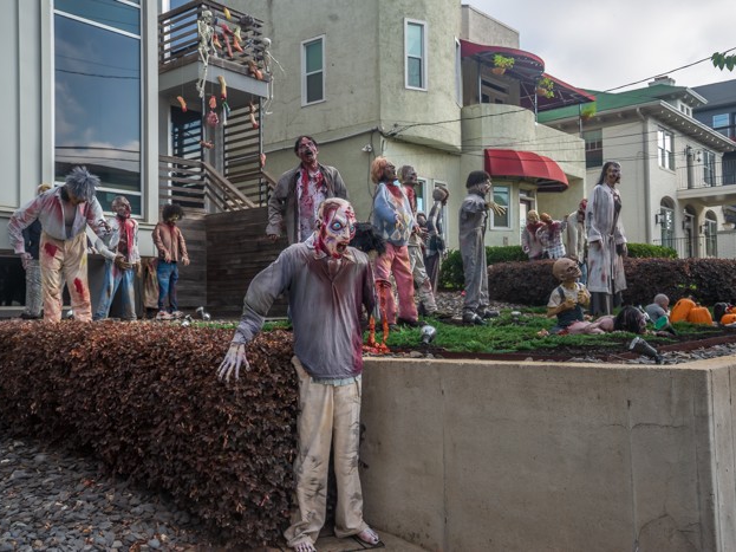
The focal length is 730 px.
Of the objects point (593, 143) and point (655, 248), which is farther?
point (593, 143)

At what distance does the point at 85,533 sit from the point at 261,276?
1841 mm

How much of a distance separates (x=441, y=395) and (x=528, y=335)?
2006mm

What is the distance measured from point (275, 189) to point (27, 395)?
2.98 meters

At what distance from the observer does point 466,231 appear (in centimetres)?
886

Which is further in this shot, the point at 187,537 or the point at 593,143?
the point at 593,143

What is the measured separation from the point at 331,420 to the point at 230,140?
1492cm

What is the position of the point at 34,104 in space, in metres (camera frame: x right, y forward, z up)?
(-4.95, 10.87, 2.55)

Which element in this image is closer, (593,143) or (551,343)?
(551,343)

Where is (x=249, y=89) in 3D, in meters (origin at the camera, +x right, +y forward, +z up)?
(-2.71, 16.77, 4.27)

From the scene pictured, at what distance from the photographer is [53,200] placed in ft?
24.5

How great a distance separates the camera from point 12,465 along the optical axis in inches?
202

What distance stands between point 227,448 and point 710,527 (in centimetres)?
264

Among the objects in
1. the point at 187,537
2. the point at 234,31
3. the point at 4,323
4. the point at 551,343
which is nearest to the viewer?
the point at 187,537

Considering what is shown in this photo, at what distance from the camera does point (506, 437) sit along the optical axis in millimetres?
4441

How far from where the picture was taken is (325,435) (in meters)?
4.61

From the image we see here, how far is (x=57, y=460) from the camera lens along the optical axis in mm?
5222

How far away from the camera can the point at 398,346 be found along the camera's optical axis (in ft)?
19.5

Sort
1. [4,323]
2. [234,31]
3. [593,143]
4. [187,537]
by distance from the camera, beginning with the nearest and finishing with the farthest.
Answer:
[187,537], [4,323], [234,31], [593,143]

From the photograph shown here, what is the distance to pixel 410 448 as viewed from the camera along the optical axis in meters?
4.94

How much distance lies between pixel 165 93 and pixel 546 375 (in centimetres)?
1437

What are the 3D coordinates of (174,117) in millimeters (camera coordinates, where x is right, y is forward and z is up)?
(-4603, 17388, 3761)

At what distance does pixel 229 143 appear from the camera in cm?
1797
